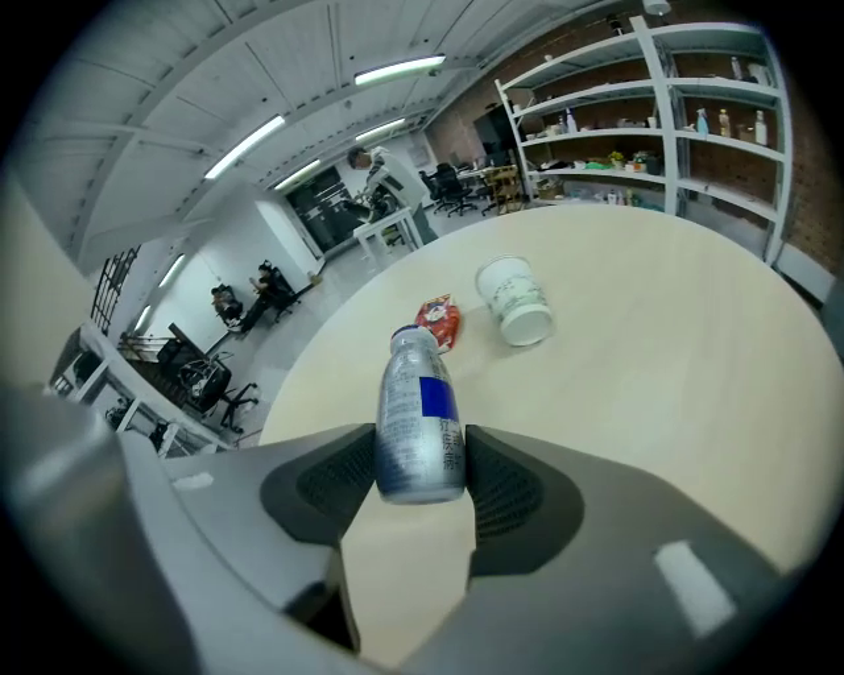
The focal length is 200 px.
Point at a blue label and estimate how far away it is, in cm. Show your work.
Position in the image: (437, 398)
Edges: (438, 379), (438, 417)
Apparent size = 417 − 379 = 38 px
True size ≈ 1.8 cm
Depth = focal length × true size / apparent size = 200 × 1.8 / 38 = 9.5 cm
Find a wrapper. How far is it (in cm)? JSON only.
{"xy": [437, 321], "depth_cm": 26.8}
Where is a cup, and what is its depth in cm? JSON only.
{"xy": [513, 299], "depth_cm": 18.7}
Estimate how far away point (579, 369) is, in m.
0.162
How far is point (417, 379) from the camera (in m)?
0.095
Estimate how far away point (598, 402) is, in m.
0.134
